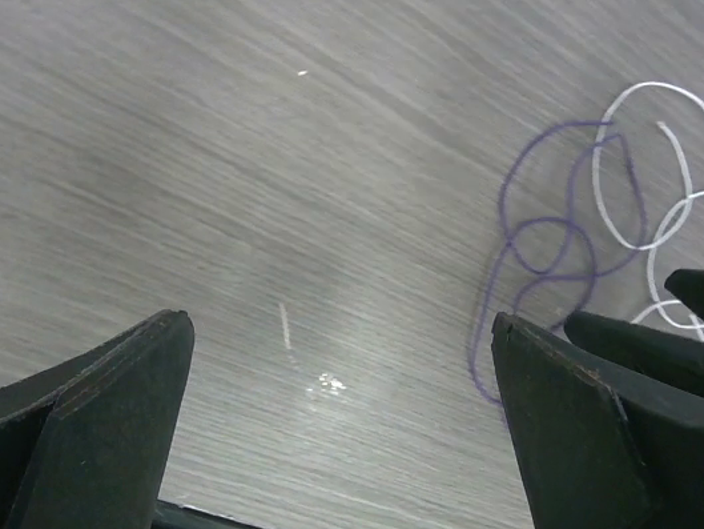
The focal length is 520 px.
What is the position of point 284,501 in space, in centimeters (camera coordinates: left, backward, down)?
(3.5, -26.8, 12.2)

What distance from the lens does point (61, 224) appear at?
0.225 m

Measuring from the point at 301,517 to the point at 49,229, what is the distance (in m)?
0.186

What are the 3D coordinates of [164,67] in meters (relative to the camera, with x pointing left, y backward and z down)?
(0.084, -0.234, -0.089)

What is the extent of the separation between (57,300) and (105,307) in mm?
20

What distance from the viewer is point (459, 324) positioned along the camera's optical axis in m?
0.293

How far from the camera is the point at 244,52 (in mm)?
244

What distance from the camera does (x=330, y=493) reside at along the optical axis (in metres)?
0.276

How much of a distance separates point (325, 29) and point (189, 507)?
24.2 centimetres

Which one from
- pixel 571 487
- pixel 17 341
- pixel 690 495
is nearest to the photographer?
pixel 690 495

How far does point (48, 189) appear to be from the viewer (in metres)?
0.222

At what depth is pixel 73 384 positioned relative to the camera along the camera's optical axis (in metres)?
0.091

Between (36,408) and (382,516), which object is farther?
(382,516)

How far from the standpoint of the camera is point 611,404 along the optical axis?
0.084 metres

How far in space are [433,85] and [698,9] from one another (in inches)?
7.89

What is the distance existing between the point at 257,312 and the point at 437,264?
0.100m

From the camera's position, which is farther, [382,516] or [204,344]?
[382,516]

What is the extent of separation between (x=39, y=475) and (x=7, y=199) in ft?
0.598

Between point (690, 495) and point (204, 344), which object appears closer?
point (690, 495)

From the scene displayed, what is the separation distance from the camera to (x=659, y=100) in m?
0.329

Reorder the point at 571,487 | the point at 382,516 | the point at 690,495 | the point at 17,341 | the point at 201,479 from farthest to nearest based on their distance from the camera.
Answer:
the point at 382,516, the point at 201,479, the point at 17,341, the point at 571,487, the point at 690,495

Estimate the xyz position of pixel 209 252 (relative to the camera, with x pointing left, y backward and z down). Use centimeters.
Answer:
(6.7, -24.6, -0.6)

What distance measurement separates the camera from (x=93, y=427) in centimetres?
9.3
